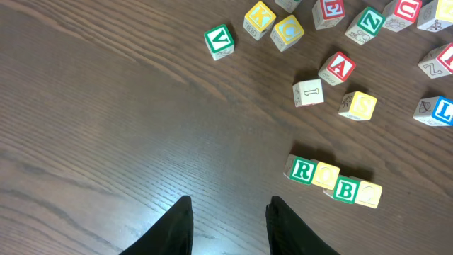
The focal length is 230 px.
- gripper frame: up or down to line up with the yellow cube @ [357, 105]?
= down
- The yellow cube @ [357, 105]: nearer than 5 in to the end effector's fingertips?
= no
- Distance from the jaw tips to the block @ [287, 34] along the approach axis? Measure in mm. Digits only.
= 245
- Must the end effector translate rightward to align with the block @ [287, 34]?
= yes
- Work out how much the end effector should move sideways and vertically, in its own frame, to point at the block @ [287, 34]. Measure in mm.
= right by 75 / up by 50
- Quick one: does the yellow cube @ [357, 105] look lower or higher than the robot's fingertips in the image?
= higher
